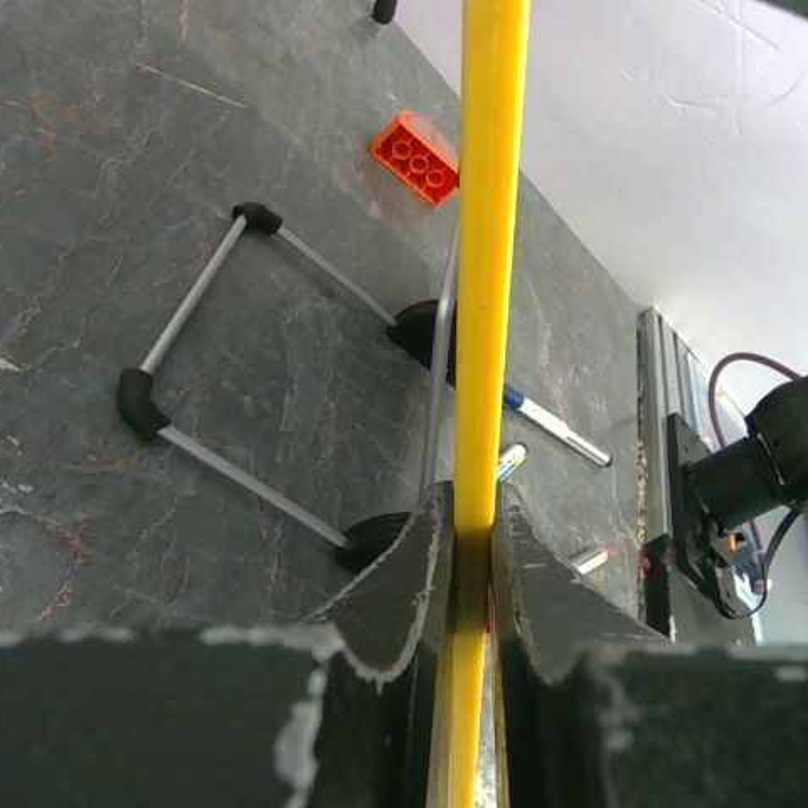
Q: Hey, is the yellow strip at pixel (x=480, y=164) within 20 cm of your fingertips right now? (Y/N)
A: Y.
